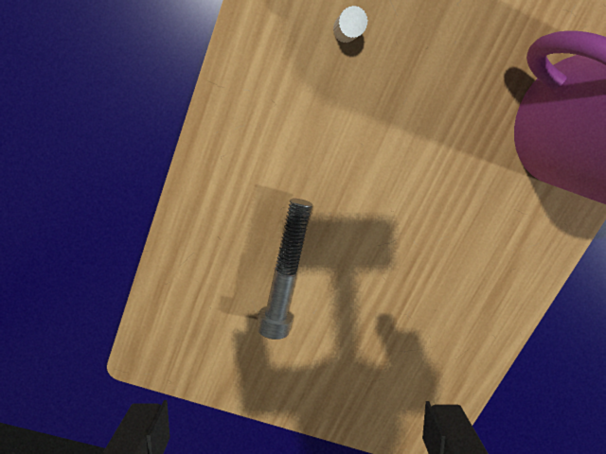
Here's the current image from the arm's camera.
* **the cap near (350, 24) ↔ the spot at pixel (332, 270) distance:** 162 mm
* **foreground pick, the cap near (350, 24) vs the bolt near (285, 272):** the cap
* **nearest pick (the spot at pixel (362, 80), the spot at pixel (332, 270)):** the spot at pixel (362, 80)
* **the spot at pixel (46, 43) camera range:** 254 mm
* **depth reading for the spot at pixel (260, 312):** 303 mm
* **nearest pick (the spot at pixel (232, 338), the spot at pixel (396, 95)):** the spot at pixel (396, 95)
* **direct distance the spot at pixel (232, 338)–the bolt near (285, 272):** 77 mm
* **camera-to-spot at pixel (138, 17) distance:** 253 mm
